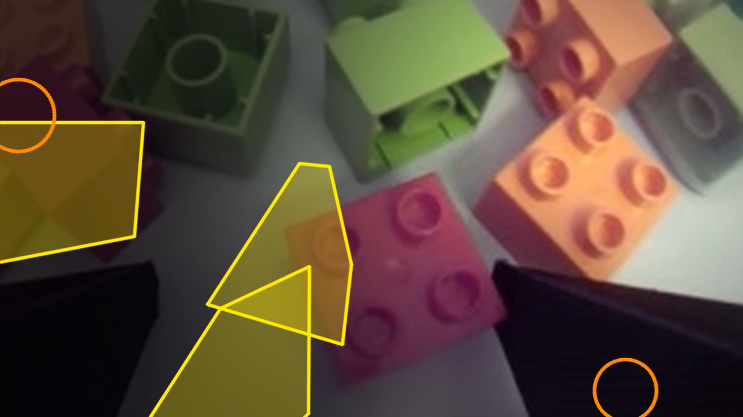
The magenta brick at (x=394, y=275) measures 3.2 centimetres across.
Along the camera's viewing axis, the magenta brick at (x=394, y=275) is 10.1 centimetres out.
